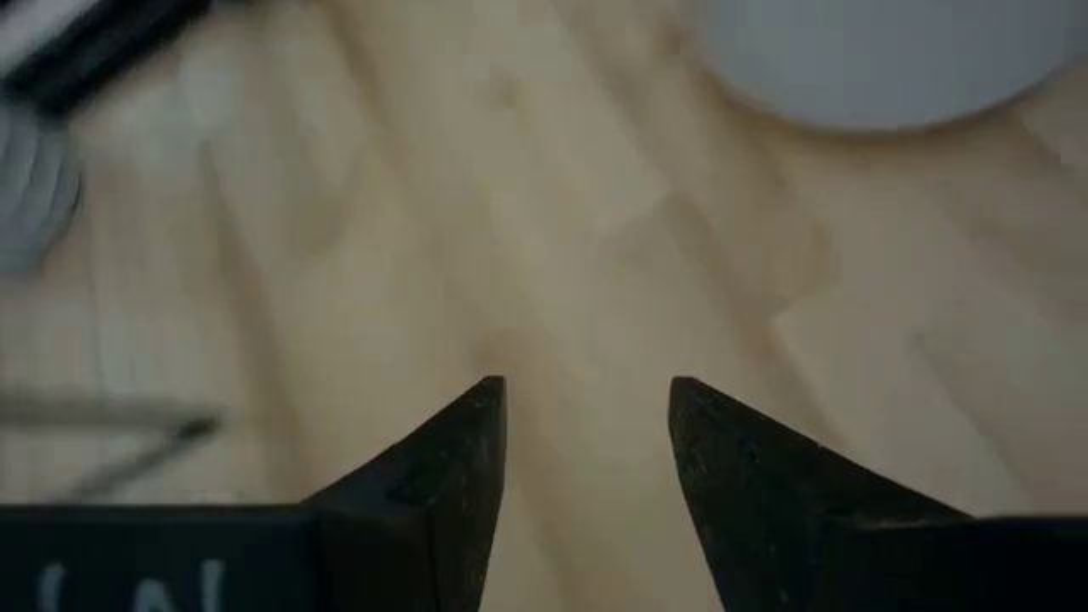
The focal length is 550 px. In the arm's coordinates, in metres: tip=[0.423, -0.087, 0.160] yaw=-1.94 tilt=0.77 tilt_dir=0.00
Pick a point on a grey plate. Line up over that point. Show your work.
Grey plate: pixel (884, 60)
Where the gripper would land: (685, 469)
Offset right in the image ≈ 0.114 m
Offset up in the image ≈ 0.188 m
Image right, in the arm's axes = (cos(yaw), sin(yaw)) = (cos(-1.94), sin(-1.94)) = (-0.361, -0.933)
Image up, in the arm's axes = (-sin(yaw), cos(yaw)) = (0.933, -0.361)
Move = offset right × image right + offset up × image up = 0.114 × (-0.361, -0.933) + 0.188 × (0.933, -0.361) = (0.134, -0.174) m
Goal = tip + move = (0.423, -0.087) + (0.134, -0.174) = (0.557, -0.261) m
Length of the move = √(0.134² + (-0.174)²) = 0.220 m
Lined up already (within 0.02 m)? 0.220 ≥ 0.02, so no
